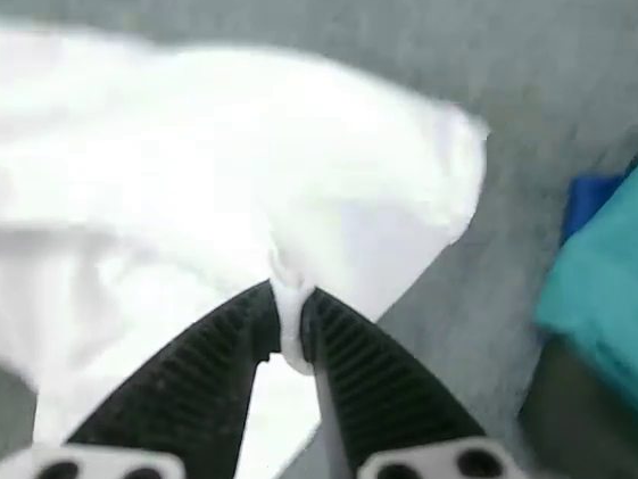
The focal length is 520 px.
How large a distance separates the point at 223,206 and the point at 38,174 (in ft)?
0.266

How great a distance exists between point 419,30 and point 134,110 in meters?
0.135

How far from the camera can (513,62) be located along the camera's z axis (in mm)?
241

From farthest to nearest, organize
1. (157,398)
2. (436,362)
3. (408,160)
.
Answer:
(436,362)
(408,160)
(157,398)

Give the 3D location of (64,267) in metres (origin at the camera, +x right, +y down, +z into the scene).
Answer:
(-0.114, 0.013, 0.232)

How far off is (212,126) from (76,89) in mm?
62

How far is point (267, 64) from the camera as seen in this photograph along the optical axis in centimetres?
23.3

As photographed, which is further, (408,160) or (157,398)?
(408,160)

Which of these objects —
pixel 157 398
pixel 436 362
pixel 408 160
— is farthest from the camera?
pixel 436 362

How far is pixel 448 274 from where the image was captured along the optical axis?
25.6 centimetres

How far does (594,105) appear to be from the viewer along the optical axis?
246 millimetres

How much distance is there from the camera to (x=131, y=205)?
0.227 meters

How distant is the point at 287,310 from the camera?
0.128 metres

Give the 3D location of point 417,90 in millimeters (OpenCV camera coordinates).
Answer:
(46, -70, 241)

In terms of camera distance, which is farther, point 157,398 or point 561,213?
point 561,213

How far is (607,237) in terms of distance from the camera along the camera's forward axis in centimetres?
21.8

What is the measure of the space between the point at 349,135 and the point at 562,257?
104mm

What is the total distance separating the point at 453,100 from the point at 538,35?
0.049 meters

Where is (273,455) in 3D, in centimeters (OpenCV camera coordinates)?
(-2.3, 10.9, 26.5)

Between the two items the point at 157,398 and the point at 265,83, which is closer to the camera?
the point at 157,398

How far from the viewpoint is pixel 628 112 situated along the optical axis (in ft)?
0.813

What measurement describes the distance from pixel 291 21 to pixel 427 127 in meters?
0.079

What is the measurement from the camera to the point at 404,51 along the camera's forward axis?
0.238m
